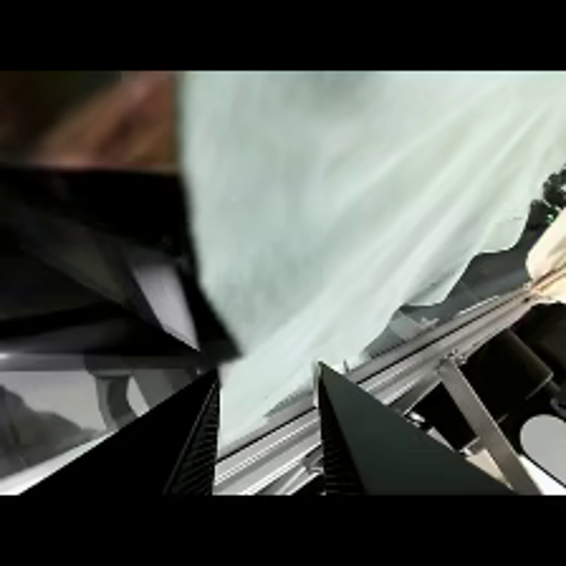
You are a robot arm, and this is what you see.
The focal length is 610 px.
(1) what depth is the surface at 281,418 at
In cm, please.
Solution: 39.5 cm.
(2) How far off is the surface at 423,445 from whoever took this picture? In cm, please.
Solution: The surface at 423,445 sits about 12.1 cm away.
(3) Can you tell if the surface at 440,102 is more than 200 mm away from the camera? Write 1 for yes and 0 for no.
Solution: 0
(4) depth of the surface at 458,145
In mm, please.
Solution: Roughly 164 mm from the viewpoint.
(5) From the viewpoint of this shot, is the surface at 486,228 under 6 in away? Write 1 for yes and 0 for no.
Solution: 0
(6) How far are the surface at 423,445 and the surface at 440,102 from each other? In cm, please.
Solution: I'd say 7.6 cm.
